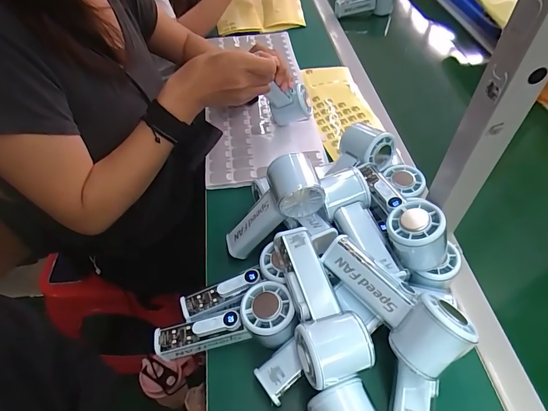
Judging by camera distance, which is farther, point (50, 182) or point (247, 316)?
point (50, 182)

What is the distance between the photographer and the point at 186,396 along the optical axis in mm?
1035

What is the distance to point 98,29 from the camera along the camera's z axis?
0.47 m

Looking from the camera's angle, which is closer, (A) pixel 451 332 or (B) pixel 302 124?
(A) pixel 451 332

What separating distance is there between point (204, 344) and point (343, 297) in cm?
15.7

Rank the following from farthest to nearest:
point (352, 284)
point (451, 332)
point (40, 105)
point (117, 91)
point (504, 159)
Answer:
point (504, 159)
point (117, 91)
point (40, 105)
point (352, 284)
point (451, 332)

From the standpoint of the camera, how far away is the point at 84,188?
476 millimetres

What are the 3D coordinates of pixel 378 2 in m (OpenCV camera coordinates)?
(0.280, -0.542, 0.971)

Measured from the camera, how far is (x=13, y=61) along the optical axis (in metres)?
0.40

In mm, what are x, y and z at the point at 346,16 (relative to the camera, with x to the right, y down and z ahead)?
(195, -509, 981)

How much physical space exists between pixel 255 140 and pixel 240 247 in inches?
9.55

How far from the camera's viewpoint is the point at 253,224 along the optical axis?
45.2 cm

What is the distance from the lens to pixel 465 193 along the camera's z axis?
44.3 centimetres

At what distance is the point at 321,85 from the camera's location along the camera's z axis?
74.8 cm

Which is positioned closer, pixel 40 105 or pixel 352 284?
pixel 352 284

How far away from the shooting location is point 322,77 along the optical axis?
2.491 ft

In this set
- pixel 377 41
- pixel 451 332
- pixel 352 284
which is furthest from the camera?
pixel 377 41

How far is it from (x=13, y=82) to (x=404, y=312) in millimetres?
479

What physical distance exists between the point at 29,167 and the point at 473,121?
20.14 inches

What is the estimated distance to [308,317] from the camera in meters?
0.36

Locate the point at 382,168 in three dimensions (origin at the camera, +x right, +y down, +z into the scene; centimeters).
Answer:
(15.1, -5.1, 50.6)

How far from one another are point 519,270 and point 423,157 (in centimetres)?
49.0

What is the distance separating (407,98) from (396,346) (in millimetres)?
1001
